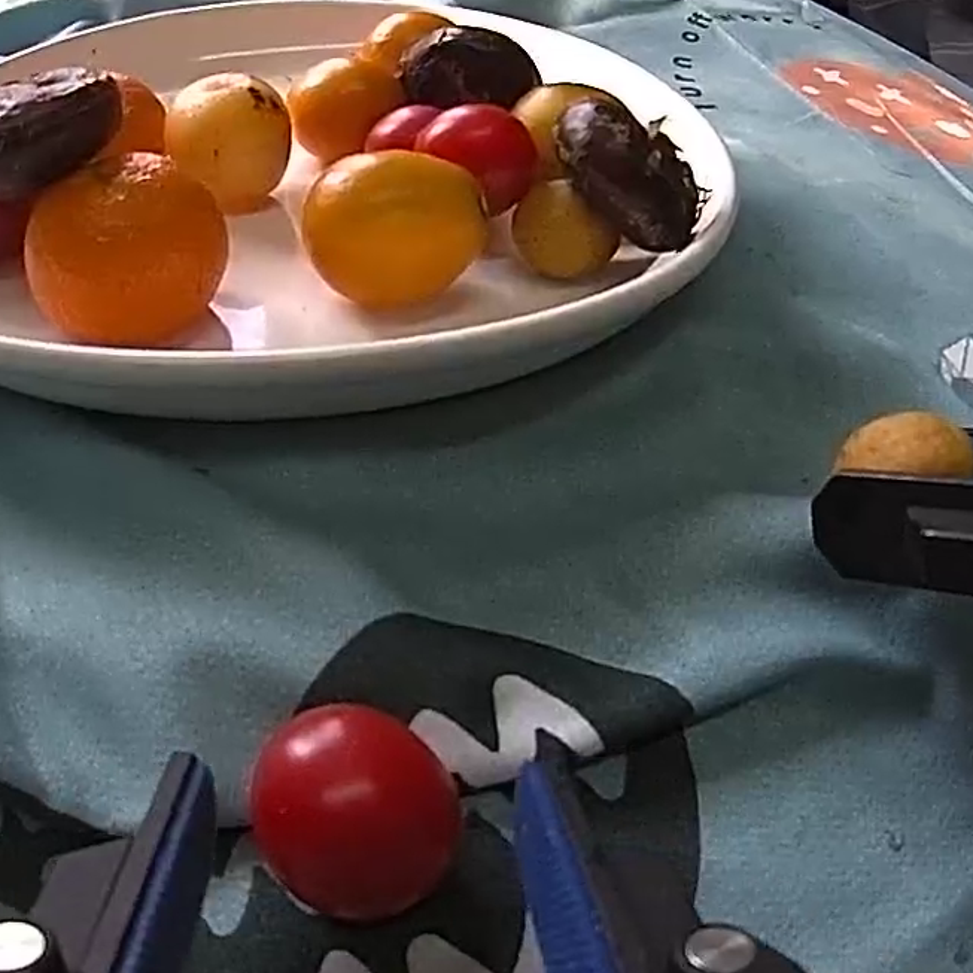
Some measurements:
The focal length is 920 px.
- Suppose a leash fixed at the camera lets a toy go as far as the glossy red tomato seen at column 356, row 817 at most. Could the toy get to the yellow fruit seen at column 231, row 137?
= no
- Which fits the blank to make this true, farther from or closer to: 'the yellow fruit seen at column 231, row 137 is ___ the camera than the glossy red tomato seen at column 356, row 817'?
= farther from
